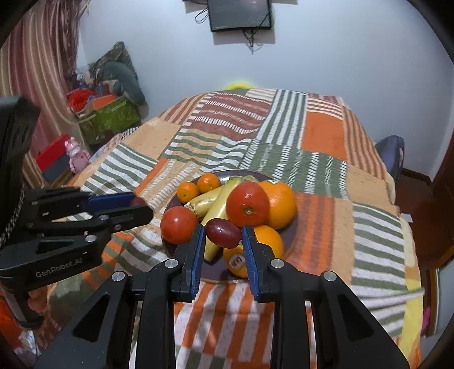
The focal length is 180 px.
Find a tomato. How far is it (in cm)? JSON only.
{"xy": [178, 224], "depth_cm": 20.3}
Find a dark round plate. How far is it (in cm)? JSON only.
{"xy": [292, 235], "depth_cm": 19.6}
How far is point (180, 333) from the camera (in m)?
0.132
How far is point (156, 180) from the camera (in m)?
0.343
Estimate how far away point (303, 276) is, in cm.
6.9
